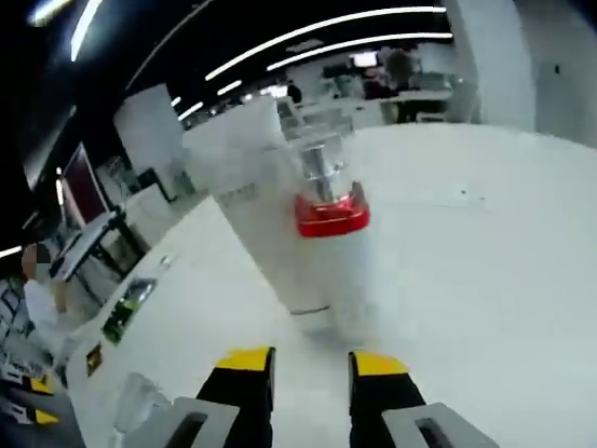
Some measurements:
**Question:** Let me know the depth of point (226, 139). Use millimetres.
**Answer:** 109

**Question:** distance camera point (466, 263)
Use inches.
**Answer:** 7.4

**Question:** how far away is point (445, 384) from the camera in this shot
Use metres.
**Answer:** 0.109

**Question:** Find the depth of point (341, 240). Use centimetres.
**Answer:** 10.8

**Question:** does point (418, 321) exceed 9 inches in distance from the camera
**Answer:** no

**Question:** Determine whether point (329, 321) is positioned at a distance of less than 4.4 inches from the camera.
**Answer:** no

